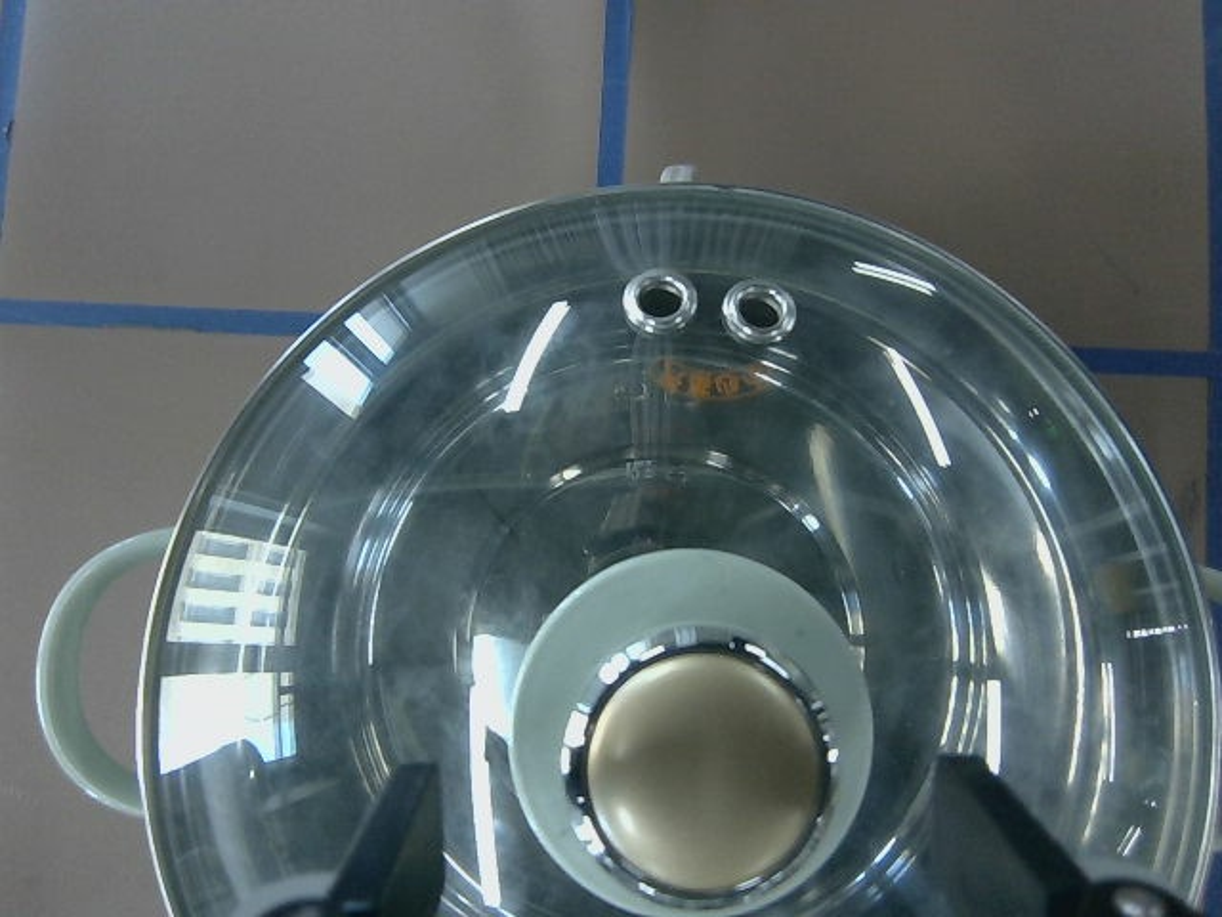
Width-wise, the knob @ 707,763 comes in at 4 centimetres.
